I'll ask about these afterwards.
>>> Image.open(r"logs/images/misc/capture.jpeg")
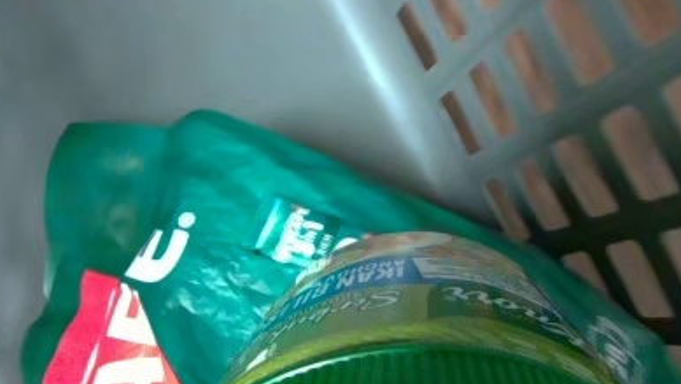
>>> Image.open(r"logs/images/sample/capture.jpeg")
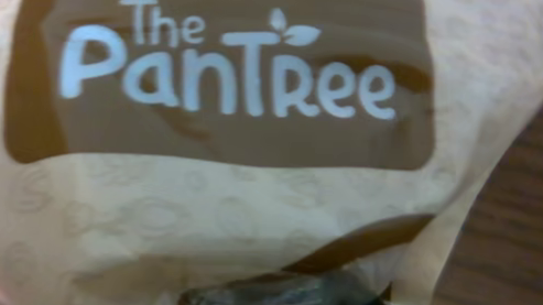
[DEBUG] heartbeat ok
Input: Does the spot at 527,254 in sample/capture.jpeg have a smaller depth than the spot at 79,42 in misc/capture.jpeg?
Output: yes
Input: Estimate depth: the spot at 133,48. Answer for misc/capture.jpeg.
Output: 8.9in
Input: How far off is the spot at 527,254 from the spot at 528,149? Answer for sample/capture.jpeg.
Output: 1.2in
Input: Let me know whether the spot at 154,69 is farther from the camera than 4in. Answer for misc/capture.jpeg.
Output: yes
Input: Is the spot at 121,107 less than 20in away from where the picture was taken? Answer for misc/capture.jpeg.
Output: yes
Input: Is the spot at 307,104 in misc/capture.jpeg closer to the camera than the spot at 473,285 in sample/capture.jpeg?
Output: no
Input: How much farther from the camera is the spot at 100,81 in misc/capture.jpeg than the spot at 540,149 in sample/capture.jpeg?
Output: 4.7in
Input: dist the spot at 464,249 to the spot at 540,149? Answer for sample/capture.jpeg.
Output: 1.3in
